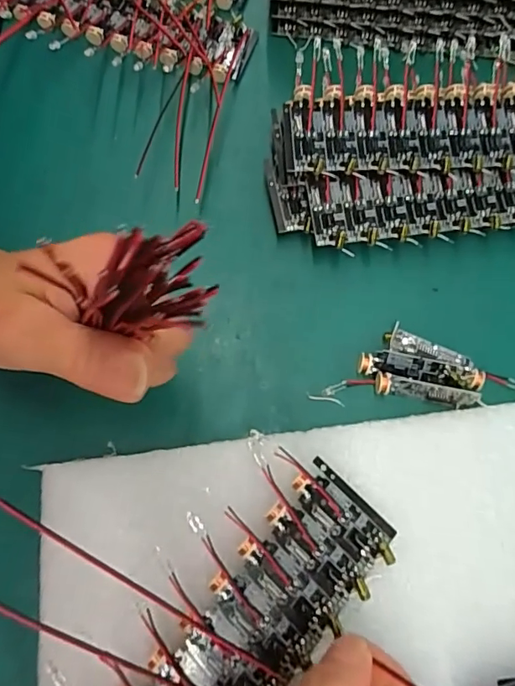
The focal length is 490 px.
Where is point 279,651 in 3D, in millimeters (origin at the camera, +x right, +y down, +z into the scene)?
(8, 109, 198)

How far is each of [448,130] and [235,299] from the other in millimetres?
137

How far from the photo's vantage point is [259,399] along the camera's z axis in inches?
9.12

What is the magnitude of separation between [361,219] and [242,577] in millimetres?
163

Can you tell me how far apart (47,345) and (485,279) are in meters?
0.202

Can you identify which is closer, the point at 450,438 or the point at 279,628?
the point at 279,628

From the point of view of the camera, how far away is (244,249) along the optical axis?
0.248 m

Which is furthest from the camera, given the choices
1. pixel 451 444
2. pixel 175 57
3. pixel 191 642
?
pixel 175 57

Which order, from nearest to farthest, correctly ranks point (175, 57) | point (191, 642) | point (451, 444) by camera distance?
point (191, 642)
point (451, 444)
point (175, 57)

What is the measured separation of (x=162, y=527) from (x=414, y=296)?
0.509 ft

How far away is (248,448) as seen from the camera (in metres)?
0.214

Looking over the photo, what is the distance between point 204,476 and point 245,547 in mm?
30

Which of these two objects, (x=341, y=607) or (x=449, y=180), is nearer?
(x=341, y=607)

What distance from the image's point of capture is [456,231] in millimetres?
241

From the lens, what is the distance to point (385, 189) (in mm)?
239

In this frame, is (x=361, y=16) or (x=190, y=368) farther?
(x=361, y=16)

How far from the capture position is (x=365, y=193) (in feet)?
0.782

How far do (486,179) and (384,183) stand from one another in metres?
0.053

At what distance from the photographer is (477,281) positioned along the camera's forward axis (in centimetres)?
24.4

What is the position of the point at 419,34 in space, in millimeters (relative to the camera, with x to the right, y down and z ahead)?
(99, -188, 278)

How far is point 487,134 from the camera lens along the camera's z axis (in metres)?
0.239

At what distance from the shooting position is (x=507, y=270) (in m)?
0.245

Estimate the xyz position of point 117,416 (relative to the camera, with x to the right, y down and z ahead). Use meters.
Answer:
(-0.066, 0.032, 0.237)
